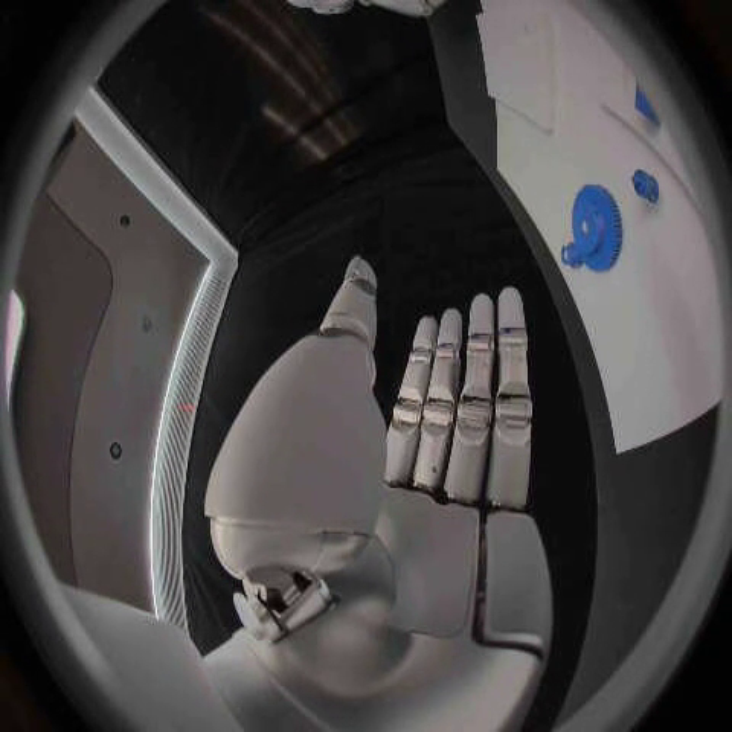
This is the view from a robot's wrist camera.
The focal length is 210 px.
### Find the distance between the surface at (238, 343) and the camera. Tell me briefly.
The camera is separated from the surface at (238, 343) by 118.4 centimetres.

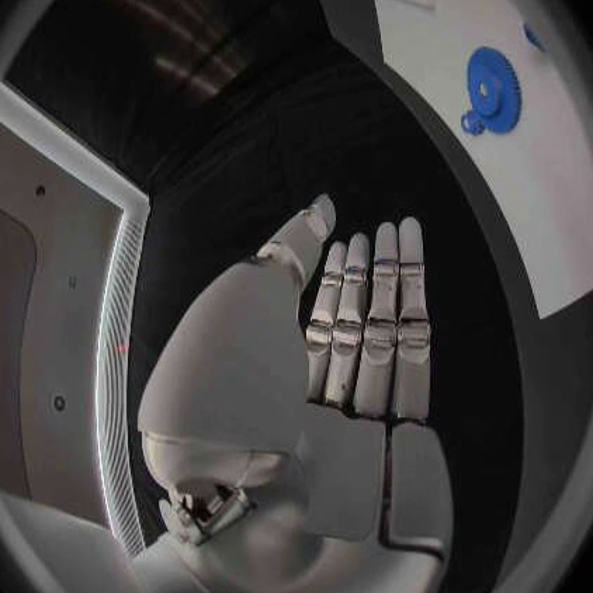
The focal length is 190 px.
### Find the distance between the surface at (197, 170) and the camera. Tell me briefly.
The camera is separated from the surface at (197, 170) by 112.2 centimetres.

